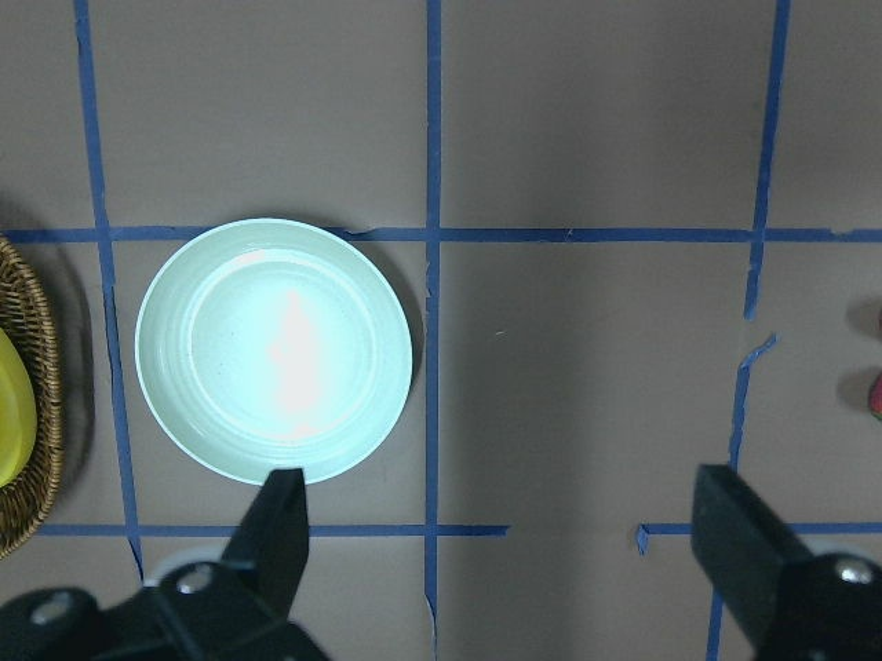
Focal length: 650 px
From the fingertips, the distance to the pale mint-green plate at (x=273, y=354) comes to 13.6 inches.
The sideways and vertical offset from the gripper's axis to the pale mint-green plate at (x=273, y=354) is 5.9 inches to the left and 1.8 inches down.
